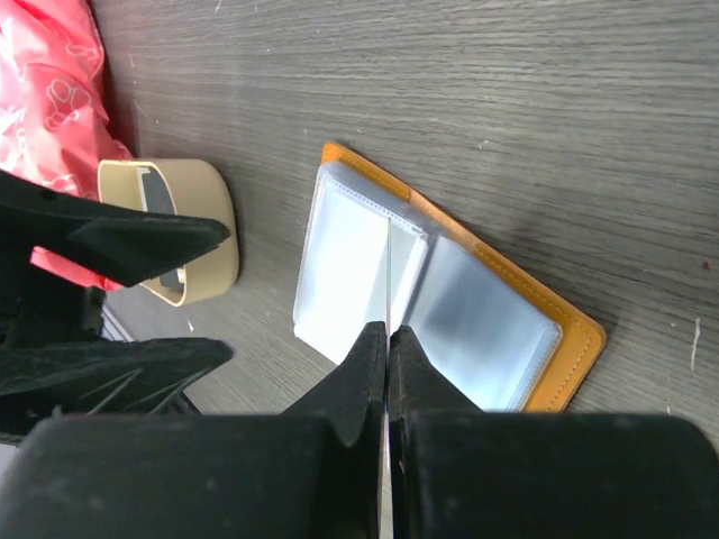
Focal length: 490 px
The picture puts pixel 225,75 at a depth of 321 mm.
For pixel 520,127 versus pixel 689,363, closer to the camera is pixel 689,363.
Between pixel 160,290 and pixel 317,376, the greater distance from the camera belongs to pixel 160,290.
